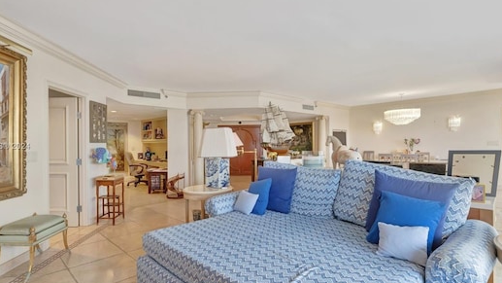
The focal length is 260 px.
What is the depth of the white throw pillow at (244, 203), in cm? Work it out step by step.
Edge pixels: (249, 192), (242, 213)
Physical size: about 23.2 cm
Size in the image = sqrt((249 - 242)^2 + (213 - 192)^2) = 22 px
Distance from the camera = focal length * physical size / size in the image = 260 * 23.2 / 22 = 274.2 cm
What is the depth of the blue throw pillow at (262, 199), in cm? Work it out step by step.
Edge pixels: (261, 179), (255, 214)
Physical size: about 37.9 cm
Size in the image = sqrt((261 - 255)^2 + (214 - 179)^2) = 36 px
Distance from the camera = focal length * physical size / size in the image = 260 * 37.9 / 36 = 273.7 cm
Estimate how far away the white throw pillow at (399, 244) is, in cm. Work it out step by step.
Edge pixels: (378, 244), (427, 244)
Physical size: about 31.4 cm
Size in the image = 427 - 378 = 49 px
Distance from the camera = focal length * physical size / size in the image = 260 * 31.4 / 49 = 166.6 cm
